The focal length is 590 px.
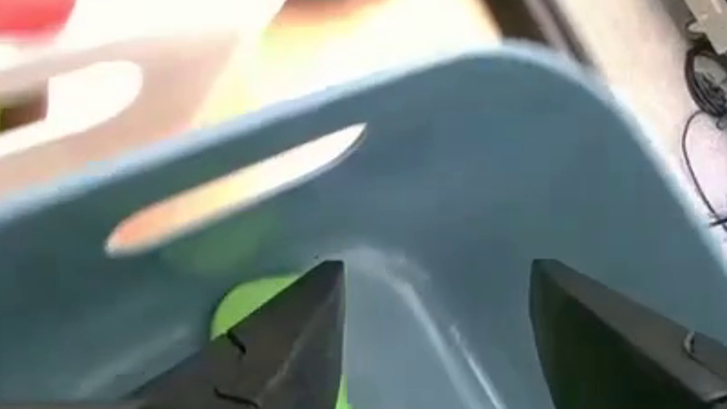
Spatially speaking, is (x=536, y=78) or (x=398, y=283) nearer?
(x=536, y=78)

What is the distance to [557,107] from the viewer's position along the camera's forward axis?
0.380 ft

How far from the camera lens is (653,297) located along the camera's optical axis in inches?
4.85

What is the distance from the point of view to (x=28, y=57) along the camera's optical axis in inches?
2.69

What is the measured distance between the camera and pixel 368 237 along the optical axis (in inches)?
6.42

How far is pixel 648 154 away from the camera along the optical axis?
0.112 meters

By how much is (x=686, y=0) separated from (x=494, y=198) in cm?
217.4

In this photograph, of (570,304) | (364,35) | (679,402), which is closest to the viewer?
(679,402)

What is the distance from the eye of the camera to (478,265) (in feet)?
0.510

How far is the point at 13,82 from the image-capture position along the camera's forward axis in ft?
0.232

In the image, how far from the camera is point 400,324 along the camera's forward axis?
16.4cm

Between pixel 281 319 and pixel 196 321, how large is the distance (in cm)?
7.0

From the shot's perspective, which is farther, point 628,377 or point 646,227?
point 646,227

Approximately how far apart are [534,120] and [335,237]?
0.063m

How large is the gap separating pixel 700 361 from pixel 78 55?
0.274 ft

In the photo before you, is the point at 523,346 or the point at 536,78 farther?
the point at 523,346

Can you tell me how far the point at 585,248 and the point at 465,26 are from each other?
12.1 cm

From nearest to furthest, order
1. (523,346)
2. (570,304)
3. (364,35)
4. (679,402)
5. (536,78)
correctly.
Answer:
(679,402)
(570,304)
(536,78)
(523,346)
(364,35)

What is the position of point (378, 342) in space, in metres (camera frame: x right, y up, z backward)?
(0.004, -0.037, -0.160)

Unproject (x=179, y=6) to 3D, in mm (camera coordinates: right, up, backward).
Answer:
(-26, 28, -82)

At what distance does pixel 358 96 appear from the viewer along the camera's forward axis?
9.6 cm

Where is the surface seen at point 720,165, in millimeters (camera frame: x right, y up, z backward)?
(1095, 119, -1759)
